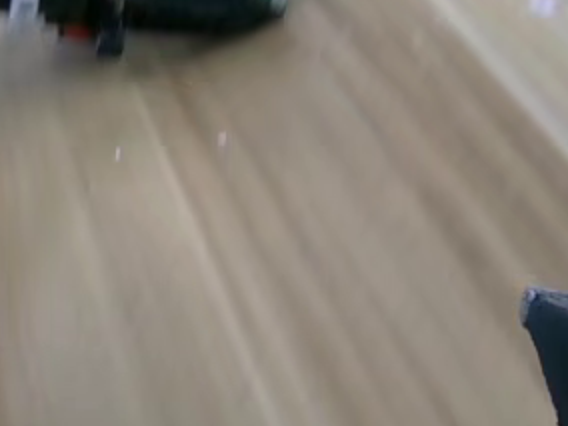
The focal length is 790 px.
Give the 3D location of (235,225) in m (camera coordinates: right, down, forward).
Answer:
(-0.021, 0.005, 0.324)

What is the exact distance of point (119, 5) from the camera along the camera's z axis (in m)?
0.362

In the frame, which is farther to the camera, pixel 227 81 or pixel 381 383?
pixel 227 81

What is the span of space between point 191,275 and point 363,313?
0.227ft

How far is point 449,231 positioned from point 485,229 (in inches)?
0.53

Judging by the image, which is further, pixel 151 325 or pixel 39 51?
pixel 39 51

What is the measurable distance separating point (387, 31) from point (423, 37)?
0.017 m

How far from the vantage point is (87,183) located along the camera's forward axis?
345 millimetres

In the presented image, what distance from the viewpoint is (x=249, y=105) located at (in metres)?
0.365

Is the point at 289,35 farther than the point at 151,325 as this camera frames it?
Yes

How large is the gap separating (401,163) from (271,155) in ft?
0.181

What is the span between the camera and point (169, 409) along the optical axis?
0.912 ft

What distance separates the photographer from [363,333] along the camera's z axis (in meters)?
0.290

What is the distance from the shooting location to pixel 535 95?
13.93 inches

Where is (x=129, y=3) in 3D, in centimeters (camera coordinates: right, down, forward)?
(-7.3, -9.8, 36.5)

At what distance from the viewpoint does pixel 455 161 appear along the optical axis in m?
0.335

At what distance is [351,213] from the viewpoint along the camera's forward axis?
32.3cm

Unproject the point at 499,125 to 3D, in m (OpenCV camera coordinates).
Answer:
(0.090, -0.037, 0.344)

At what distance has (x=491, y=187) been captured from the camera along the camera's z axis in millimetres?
326

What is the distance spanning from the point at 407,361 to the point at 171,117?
15.9 centimetres

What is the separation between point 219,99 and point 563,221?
0.158m
